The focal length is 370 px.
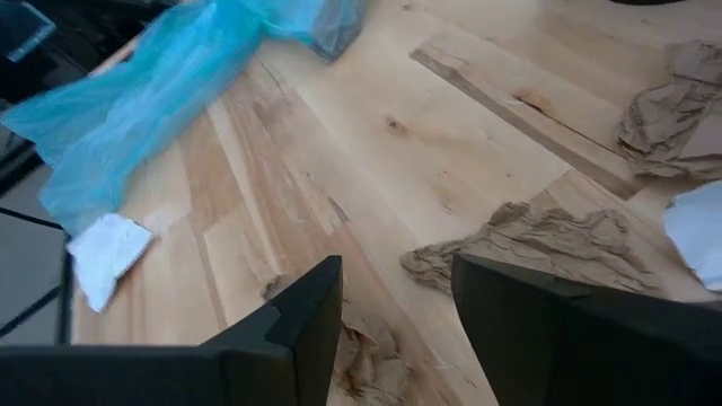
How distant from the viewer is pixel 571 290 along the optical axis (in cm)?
6.8

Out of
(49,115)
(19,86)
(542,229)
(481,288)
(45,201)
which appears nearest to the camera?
(481,288)

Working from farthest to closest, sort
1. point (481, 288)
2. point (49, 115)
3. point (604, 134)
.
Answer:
1. point (49, 115)
2. point (604, 134)
3. point (481, 288)

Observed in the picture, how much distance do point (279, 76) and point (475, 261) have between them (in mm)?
333

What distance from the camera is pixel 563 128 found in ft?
0.692

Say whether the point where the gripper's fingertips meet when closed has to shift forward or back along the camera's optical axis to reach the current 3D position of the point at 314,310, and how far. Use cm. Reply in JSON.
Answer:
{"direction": "back", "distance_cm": 4.0}

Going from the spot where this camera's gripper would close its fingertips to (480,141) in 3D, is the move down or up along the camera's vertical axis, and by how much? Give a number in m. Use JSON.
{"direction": "up", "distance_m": 0.059}

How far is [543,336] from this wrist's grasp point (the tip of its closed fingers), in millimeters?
51

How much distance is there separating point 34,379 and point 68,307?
1.225ft

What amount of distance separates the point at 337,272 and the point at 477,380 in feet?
0.372

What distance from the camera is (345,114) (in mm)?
299

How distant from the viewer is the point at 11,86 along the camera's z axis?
2.060m

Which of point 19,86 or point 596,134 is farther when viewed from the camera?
point 19,86

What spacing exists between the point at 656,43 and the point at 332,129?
0.217 metres

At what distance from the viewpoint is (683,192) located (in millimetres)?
168

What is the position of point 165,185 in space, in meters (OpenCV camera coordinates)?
(-0.195, -0.020, 0.358)

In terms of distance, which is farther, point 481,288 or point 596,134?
point 596,134

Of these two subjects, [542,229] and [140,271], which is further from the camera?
[140,271]

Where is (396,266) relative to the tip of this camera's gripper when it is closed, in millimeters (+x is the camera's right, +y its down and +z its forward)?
(9, 17, 102)

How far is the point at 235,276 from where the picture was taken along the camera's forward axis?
259 millimetres

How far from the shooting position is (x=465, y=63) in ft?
0.891

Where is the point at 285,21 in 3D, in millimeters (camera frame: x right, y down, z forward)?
(-77, -183, 362)

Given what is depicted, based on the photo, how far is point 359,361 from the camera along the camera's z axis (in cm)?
16.7

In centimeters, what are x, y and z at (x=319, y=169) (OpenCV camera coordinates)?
(-3.3, -2.7, 27.9)

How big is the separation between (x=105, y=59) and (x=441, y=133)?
2.631 m

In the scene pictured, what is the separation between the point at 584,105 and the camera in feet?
0.697

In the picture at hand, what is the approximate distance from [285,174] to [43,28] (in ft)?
7.801
